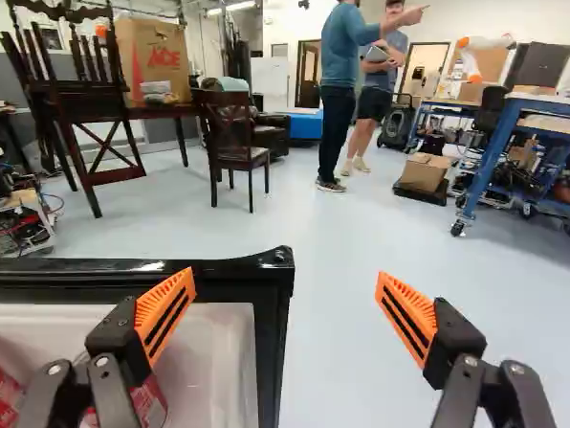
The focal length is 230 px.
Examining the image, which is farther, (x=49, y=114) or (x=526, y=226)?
(x=526, y=226)

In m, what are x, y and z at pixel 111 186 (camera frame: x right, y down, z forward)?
(-1.732, -0.273, 2.305)

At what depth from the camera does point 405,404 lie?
0.751 metres

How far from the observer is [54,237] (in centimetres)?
137.0

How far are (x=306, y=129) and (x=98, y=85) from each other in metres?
3.301

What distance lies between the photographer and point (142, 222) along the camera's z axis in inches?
67.72

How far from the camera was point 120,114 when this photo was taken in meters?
1.629

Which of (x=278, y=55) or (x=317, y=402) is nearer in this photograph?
(x=317, y=402)

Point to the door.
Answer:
(272, 340)

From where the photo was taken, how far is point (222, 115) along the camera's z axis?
1.696 m

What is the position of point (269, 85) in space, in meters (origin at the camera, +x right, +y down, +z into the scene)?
(-0.453, -3.729, 6.833)

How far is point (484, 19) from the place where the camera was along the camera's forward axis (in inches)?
177.00

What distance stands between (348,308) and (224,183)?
1.876 meters

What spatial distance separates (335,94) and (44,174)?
298.5 centimetres

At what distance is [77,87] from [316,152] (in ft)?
10.621

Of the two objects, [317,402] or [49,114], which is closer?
[317,402]

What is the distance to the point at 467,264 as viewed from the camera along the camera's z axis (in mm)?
1488

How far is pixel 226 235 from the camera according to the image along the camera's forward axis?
1.628m
